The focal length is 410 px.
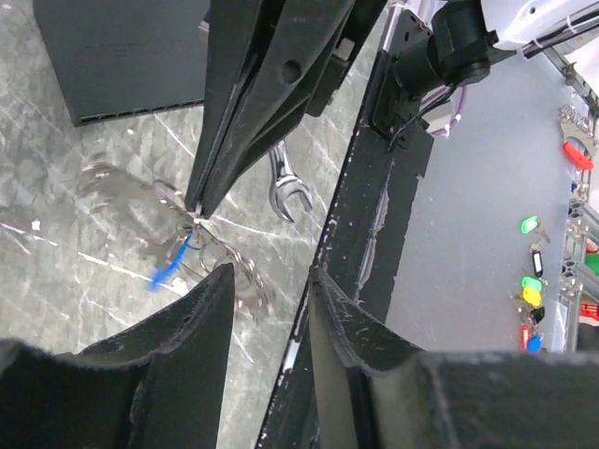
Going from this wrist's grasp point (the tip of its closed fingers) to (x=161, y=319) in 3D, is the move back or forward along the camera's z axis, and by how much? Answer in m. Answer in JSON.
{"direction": "back", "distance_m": 0.057}

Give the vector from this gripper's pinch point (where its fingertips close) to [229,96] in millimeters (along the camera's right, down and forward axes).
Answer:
(-18, -71, 17)

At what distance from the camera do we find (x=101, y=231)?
1.103 feet

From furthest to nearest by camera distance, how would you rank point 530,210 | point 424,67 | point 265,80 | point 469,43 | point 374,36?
1. point 530,210
2. point 374,36
3. point 424,67
4. point 469,43
5. point 265,80

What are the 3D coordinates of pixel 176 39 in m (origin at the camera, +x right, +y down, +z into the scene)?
(-0.113, -0.169, 0.366)

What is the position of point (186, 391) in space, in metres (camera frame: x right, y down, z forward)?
(-0.021, 0.031, 0.074)

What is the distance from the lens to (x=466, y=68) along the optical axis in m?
0.449

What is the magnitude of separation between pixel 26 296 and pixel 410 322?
414 millimetres

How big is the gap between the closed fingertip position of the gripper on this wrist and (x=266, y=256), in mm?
270

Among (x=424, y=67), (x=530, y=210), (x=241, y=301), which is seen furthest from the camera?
(x=530, y=210)

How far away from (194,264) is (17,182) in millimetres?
157

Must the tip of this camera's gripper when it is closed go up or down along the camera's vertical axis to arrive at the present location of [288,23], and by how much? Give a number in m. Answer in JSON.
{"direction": "up", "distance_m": 0.091}

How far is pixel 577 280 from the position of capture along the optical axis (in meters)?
0.743

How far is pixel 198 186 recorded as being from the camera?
18.4 cm

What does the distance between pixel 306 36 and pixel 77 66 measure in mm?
258

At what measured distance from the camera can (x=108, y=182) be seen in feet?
1.126

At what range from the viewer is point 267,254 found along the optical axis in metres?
0.419

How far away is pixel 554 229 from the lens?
739 mm

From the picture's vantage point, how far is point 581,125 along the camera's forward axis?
83.5 cm

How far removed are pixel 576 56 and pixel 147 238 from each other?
985mm

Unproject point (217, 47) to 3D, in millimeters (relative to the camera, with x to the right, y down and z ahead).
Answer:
(-32, -69, 157)

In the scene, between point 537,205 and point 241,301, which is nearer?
point 241,301

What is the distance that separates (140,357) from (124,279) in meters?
0.302

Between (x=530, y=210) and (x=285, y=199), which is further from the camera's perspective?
(x=530, y=210)

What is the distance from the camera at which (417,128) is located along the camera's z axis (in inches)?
22.08

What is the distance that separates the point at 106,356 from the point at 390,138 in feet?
1.636

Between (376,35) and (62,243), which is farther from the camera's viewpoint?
(376,35)
